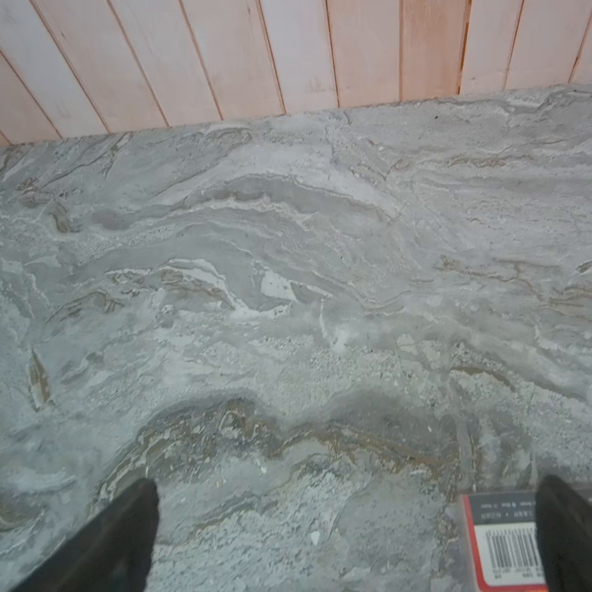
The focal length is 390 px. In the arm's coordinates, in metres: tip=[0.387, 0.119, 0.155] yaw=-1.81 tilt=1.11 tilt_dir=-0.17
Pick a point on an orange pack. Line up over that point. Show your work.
Orange pack: at (501, 537)
Where the gripper would land: (376, 543)
Offset right in the image ≈ 0.062 m
Offset up in the image ≈ 0.001 m
Image right, in the arm's axes = (cos(yaw), sin(yaw)) = (cos(-1.81), sin(-1.81)) = (-0.237, -0.972)
Image up, in the arm's axes = (-sin(yaw), cos(yaw)) = (0.972, -0.237)
Move = offset right × image right + offset up × image up = 0.062 × (-0.237, -0.972) + 0.001 × (0.972, -0.237) = (-0.014, -0.061) m
New position = tip + move = (0.387, 0.119) + (-0.014, -0.061) = (0.373, 0.058) m
Distance to move = √((-0.014)² + (-0.061)²) = 0.063 m
Lined up before moving (within 0.02 m)? 0.063 ≥ 0.02, so no
